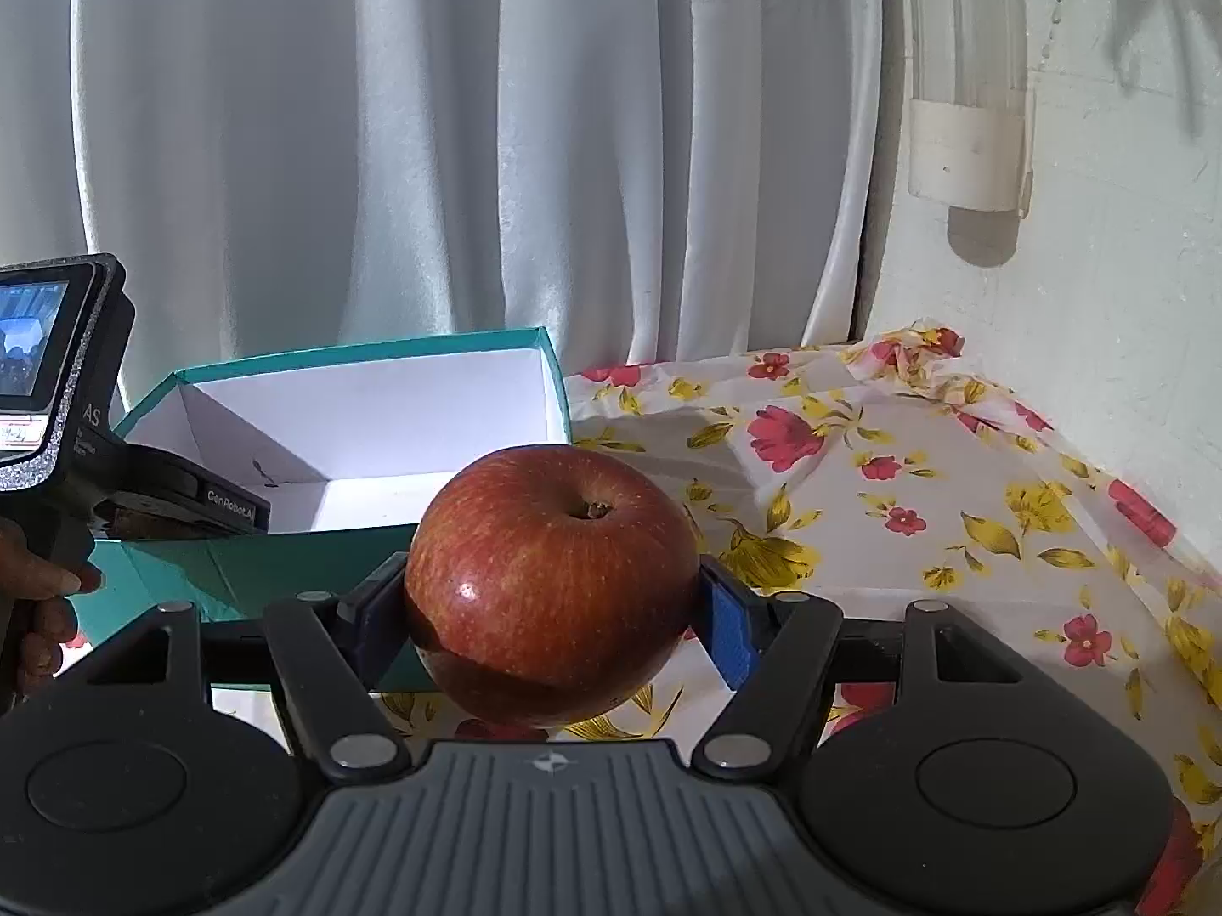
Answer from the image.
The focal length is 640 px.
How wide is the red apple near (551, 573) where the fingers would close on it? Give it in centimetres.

Around 5.4 centimetres

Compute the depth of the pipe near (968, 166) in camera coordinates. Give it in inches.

Around 14.5 inches

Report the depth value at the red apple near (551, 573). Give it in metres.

Around 0.104 metres

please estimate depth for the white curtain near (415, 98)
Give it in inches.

Around 16.9 inches

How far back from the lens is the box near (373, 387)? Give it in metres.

Around 0.432 metres

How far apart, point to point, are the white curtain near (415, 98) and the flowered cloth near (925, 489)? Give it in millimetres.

Around 479 millimetres

